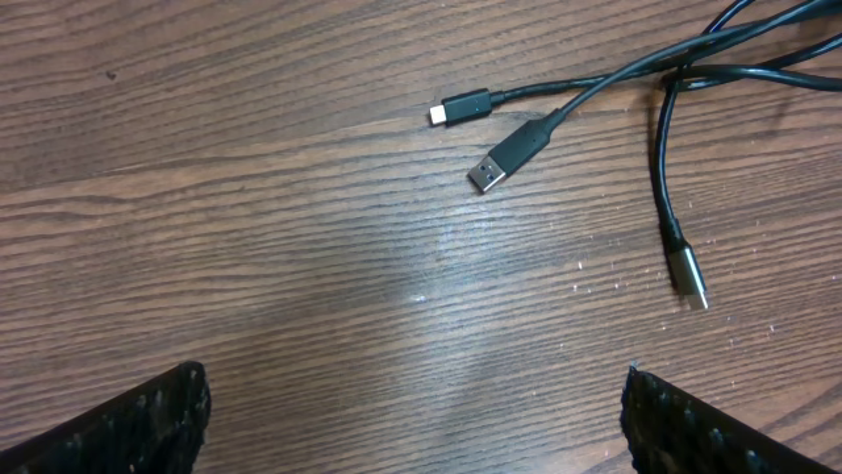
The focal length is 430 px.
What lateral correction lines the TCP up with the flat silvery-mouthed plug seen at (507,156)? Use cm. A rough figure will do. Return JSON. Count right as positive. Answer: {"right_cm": 4}
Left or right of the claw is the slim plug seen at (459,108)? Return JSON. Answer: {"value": "right"}
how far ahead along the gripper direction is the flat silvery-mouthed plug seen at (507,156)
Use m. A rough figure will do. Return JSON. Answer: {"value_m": 0.12}
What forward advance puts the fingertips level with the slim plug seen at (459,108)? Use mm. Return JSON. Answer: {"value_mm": 133}
